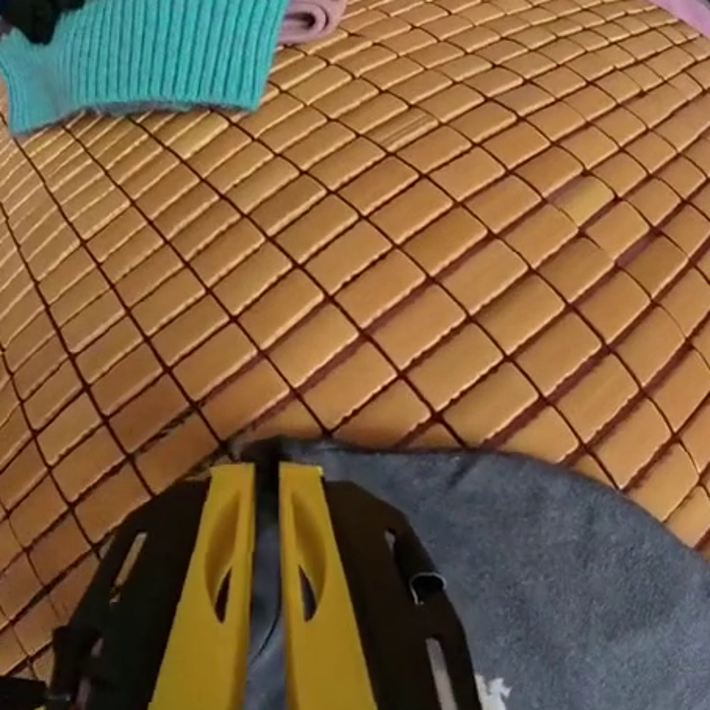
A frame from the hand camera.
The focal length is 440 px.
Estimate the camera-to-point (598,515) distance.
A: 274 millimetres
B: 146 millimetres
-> B: 146 millimetres
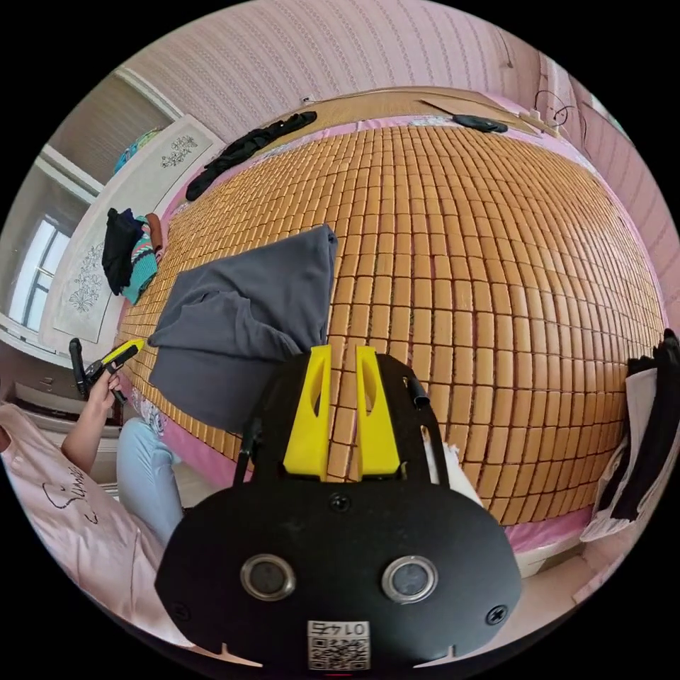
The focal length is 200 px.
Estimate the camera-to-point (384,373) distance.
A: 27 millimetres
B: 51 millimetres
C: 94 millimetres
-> C: 94 millimetres
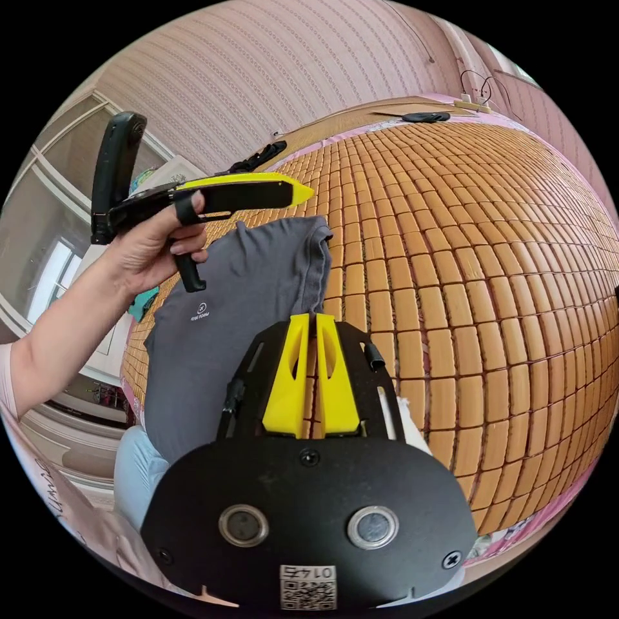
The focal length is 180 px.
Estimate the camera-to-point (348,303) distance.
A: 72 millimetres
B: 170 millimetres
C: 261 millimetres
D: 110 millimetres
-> B: 170 millimetres
